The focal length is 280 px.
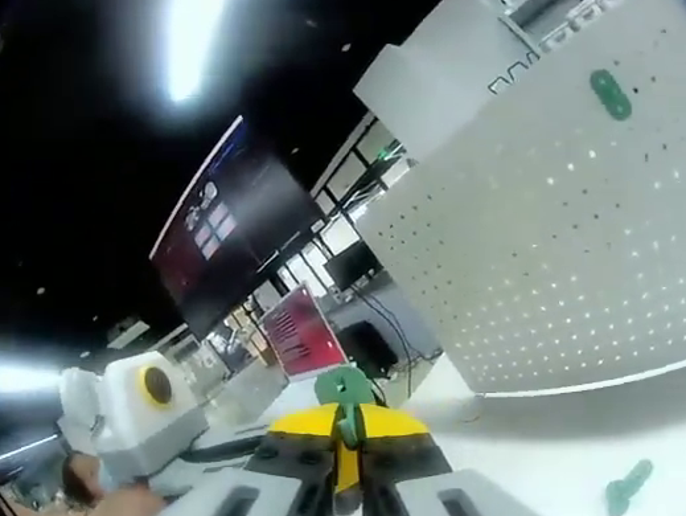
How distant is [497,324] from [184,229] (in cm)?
79.2

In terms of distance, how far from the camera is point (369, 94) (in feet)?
8.782

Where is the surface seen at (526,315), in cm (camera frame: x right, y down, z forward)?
(22.0, 6.6, 27.9)

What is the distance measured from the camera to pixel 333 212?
16.718 ft

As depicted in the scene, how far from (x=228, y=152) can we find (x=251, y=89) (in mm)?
1931

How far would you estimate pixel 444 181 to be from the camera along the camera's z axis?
281mm

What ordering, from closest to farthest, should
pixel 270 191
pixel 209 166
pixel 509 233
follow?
pixel 509 233, pixel 270 191, pixel 209 166

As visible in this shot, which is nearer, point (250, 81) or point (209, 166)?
point (209, 166)

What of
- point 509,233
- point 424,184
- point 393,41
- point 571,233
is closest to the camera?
point 571,233

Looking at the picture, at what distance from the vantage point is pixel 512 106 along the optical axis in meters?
0.189

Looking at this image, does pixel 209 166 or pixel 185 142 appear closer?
pixel 209 166

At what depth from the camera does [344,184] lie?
4629 mm

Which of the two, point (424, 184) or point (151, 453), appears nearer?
point (151, 453)

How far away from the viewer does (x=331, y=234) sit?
215.29 inches

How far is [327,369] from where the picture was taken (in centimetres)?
70.8

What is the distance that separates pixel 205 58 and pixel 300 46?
0.806 metres

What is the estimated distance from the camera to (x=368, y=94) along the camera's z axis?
268.4 centimetres

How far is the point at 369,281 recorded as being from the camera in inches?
115.86

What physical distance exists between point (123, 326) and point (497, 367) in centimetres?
654.1

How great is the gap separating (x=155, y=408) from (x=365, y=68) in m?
3.227

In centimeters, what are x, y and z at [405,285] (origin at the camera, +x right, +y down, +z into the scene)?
(9.2, 4.0, 40.5)

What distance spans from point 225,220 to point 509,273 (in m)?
0.627

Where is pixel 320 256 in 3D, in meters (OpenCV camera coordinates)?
(-0.459, -0.041, 5.757)
